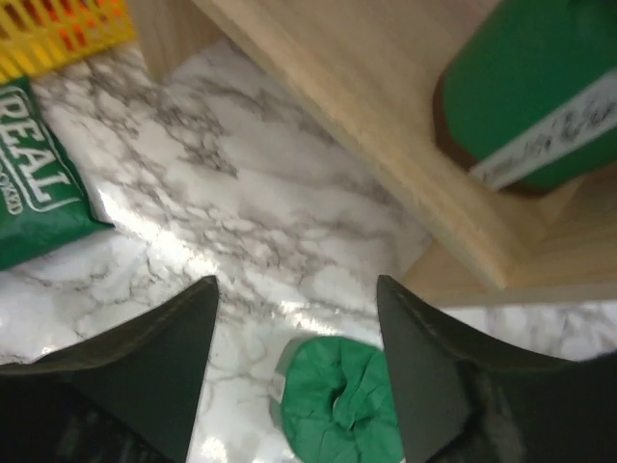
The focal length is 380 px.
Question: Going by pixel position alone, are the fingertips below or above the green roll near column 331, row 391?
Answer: Above.

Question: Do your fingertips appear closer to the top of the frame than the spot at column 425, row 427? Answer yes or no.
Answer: Yes.

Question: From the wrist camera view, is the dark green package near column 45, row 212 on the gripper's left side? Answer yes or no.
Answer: Yes.

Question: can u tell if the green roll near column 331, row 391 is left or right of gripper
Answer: right

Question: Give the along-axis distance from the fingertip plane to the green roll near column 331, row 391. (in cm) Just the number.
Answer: 1.6

